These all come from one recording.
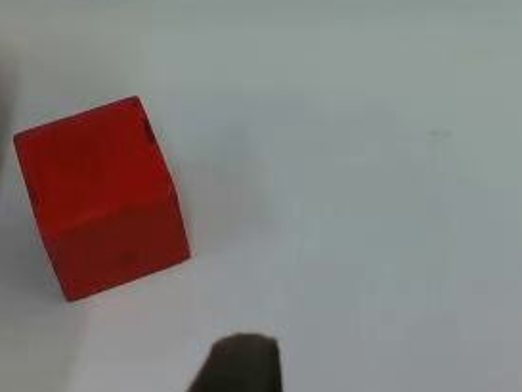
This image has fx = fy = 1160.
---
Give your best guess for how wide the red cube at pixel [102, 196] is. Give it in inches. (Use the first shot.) 1.9
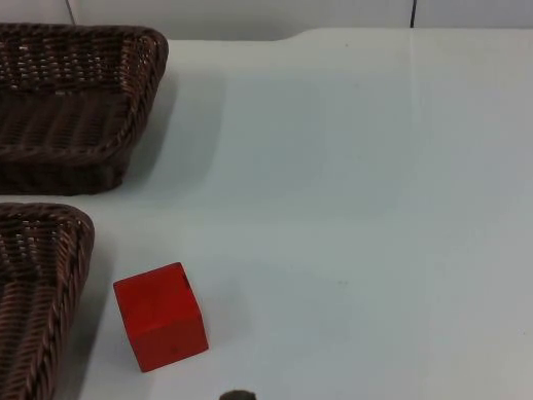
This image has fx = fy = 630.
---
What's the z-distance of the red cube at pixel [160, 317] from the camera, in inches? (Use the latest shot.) 16.2
